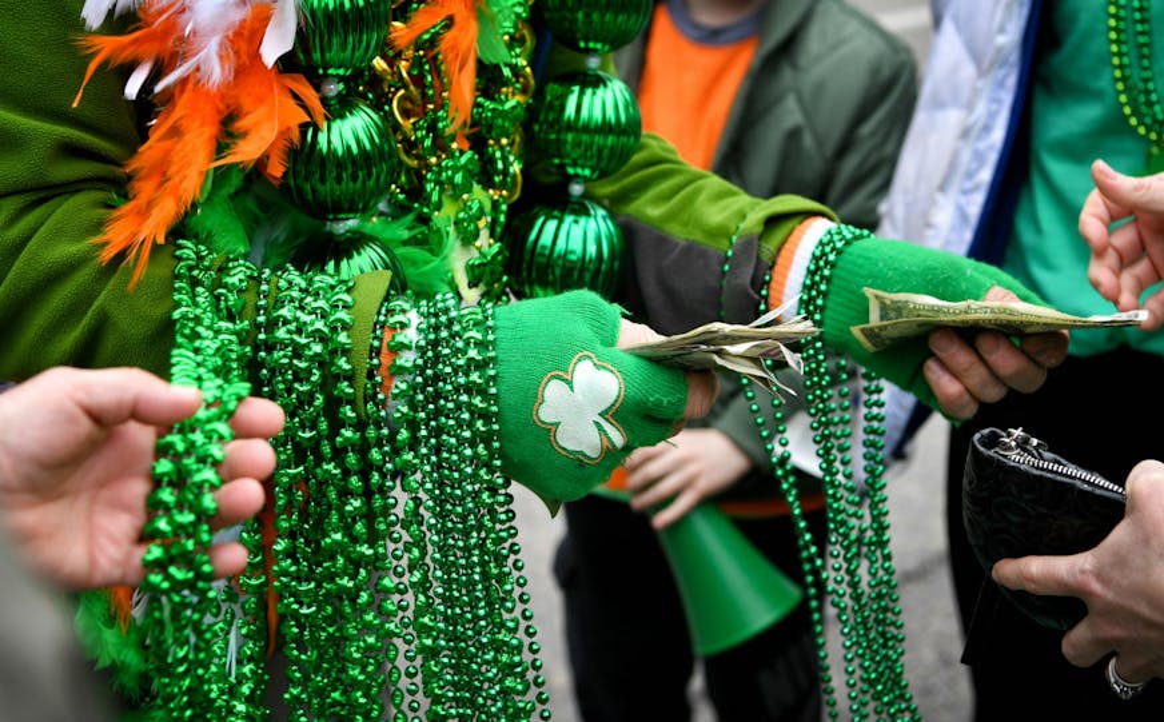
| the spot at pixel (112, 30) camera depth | 32 in |
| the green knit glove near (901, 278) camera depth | 37 in |
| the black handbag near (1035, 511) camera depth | 34 in |
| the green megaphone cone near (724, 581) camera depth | 49 in |
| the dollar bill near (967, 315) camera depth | 35 in |
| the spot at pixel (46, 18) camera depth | 32 in |
